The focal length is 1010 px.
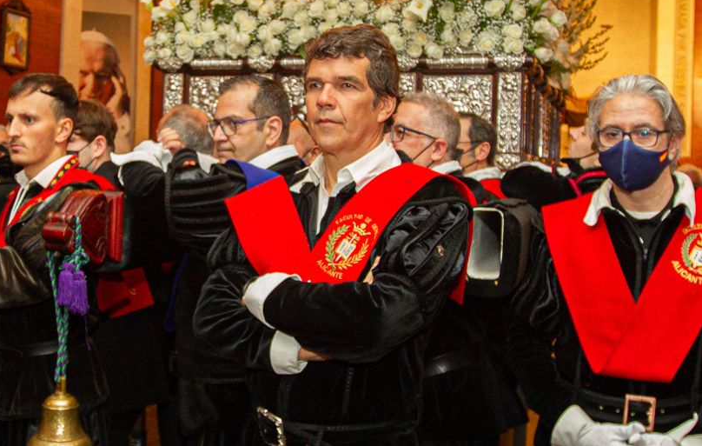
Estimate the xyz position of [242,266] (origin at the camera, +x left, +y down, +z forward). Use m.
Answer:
(0.24, 0.09, 2.24)

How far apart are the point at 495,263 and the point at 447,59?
2.35 meters

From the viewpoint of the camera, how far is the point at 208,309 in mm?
2198

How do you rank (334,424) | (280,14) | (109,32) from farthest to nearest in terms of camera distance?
(109,32), (280,14), (334,424)

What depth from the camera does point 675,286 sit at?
2276mm

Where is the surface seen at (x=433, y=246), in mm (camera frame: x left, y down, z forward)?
(-164, 46, 2093)

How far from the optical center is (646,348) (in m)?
2.28

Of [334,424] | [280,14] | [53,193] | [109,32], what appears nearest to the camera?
[334,424]

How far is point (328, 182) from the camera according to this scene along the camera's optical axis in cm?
232

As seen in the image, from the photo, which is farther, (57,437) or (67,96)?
(67,96)

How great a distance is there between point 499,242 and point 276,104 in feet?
3.81

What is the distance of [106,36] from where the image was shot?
10.4 m

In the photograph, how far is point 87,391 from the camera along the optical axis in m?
2.73

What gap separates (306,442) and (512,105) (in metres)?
2.77

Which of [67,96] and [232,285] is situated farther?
[67,96]

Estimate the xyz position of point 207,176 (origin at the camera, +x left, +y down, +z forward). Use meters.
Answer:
(0.40, -0.13, 2.75)

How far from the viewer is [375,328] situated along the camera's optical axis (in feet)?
6.46

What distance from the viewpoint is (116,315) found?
9.96 ft

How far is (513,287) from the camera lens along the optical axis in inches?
98.3

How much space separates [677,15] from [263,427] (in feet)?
60.3

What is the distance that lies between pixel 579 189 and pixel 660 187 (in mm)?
1233

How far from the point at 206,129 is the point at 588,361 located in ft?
6.99

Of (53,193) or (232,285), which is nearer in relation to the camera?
(232,285)
